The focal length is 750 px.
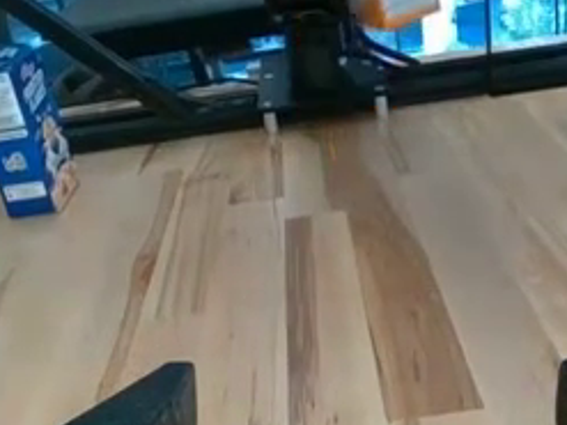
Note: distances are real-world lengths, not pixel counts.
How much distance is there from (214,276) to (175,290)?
0.086 ft

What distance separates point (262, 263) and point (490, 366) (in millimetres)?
181

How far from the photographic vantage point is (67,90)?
83.8cm

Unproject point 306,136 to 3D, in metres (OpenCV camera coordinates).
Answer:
(0.022, -0.069, 0.698)

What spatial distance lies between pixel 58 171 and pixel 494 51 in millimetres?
447

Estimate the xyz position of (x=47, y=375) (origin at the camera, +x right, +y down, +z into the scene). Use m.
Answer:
(-0.128, 0.089, 0.406)

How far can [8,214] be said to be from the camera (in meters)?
0.64

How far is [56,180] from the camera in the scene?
622mm

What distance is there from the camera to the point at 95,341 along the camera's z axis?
1.410 feet

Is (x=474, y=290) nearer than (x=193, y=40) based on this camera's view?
Yes

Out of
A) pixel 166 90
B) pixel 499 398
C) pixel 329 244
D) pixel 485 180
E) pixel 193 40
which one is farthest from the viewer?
pixel 193 40

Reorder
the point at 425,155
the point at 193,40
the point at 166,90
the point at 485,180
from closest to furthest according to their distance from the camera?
the point at 485,180
the point at 425,155
the point at 166,90
the point at 193,40

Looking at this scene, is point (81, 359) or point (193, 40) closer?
point (81, 359)

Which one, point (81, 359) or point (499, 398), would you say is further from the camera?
point (81, 359)

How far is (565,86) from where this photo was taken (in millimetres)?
717

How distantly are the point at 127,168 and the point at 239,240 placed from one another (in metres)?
0.21

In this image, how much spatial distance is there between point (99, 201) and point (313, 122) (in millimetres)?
221

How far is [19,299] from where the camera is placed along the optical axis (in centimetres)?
49.3

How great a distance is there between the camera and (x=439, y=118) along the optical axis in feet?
2.26

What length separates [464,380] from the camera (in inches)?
13.62

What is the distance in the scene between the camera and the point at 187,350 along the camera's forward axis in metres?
0.41

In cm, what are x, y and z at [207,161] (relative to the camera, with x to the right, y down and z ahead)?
(-6.7, -4.4, 68.0)

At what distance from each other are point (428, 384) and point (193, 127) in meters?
0.46
